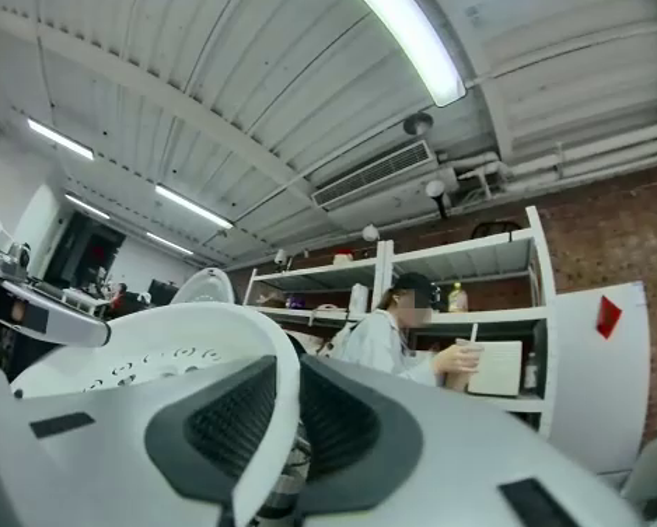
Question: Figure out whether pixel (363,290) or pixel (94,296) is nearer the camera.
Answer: pixel (363,290)

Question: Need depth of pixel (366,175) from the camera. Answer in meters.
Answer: 1.82

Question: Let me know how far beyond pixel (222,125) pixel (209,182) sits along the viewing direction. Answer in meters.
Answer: 0.94

